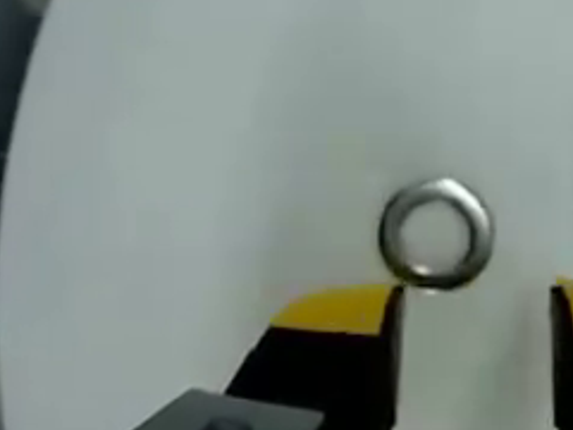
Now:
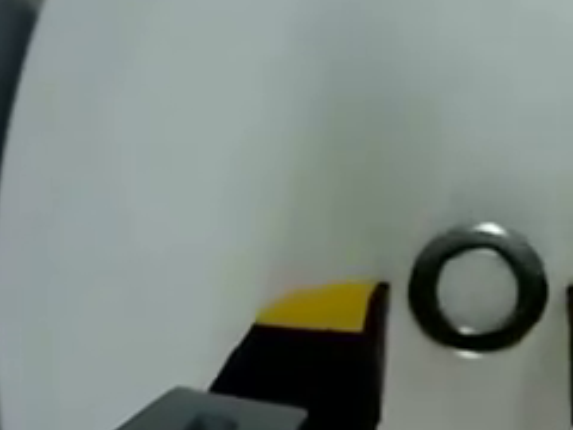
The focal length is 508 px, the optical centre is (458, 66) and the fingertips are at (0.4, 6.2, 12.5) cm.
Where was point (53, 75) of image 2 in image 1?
[60, 75]
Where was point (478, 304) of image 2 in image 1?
[433, 248]
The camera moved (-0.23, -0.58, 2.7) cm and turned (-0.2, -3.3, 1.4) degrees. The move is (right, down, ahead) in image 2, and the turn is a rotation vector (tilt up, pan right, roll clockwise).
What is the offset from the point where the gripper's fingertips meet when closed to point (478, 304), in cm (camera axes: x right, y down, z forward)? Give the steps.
In image 1: (433, 248)
Lens distortion: too large to triangulate
Depth by eye ≈ 11.9 cm
Right of the camera ≈ 0.5 cm
Down from the camera ≈ 6.1 cm
Offset = (right, down, depth) - fingertips = (0.5, 6.1, 11.9) - (0.4, 6.2, 12.5) = (0.1, -0.1, -0.6) cm
Between the fingers? yes
